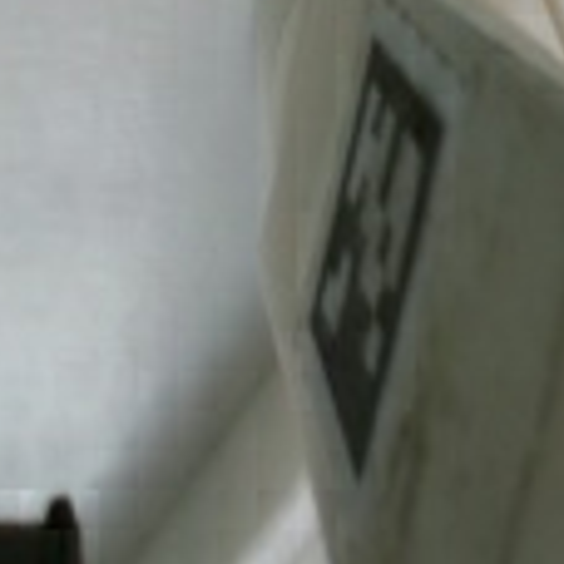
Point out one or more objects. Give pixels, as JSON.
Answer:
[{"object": "leg", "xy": [427, 264]}]

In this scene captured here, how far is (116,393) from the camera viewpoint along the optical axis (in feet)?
0.50

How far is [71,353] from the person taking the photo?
14.9cm

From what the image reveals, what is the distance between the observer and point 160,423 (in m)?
0.15

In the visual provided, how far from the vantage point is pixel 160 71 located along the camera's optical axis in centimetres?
13.9

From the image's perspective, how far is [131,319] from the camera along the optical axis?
0.15m

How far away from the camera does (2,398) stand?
15.0 centimetres

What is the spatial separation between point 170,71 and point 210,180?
0.01 m

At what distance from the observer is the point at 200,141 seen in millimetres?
143

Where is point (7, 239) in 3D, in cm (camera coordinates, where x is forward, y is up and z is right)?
(14.4, 0.4, -4.9)

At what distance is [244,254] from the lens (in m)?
0.15

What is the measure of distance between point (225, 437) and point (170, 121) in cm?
3.8

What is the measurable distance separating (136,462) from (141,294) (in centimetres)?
2.0

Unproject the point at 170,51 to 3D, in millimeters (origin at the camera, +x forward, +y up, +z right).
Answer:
(139, 23, -20)
